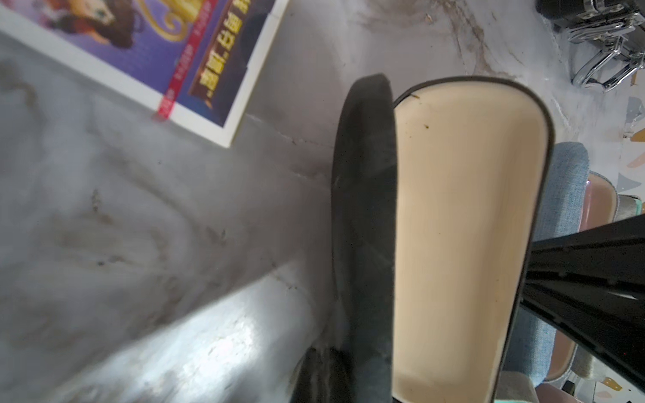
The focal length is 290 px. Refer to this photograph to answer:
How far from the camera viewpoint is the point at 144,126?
0.265 feet

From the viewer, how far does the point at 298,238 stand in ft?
0.385

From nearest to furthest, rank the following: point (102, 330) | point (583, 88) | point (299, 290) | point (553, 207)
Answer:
1. point (102, 330)
2. point (299, 290)
3. point (553, 207)
4. point (583, 88)

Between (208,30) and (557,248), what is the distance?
0.474ft

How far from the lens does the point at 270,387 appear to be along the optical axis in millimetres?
121

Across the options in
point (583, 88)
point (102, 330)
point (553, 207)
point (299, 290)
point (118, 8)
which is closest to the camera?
point (118, 8)

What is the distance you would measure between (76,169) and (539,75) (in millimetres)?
292

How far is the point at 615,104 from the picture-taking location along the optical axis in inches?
14.73

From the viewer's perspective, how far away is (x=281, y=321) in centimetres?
11.9

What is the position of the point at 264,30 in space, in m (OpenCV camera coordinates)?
(-0.017, -0.046, 0.083)

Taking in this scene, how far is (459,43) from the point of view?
0.159 m

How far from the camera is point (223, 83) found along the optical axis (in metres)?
0.078

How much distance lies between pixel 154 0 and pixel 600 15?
268mm

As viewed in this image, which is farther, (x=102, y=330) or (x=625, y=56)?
(x=625, y=56)

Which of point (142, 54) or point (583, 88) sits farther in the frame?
point (583, 88)

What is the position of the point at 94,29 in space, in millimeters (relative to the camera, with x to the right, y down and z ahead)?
(-48, -34, 61)

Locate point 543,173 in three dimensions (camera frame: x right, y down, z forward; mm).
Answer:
(65, -8, 85)

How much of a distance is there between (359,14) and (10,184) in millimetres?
121

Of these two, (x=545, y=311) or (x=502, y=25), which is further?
(x=502, y=25)

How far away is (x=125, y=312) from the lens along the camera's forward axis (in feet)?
0.281

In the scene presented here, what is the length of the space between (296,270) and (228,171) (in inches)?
1.86

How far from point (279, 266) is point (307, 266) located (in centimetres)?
1.4

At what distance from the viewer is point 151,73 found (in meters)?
0.068
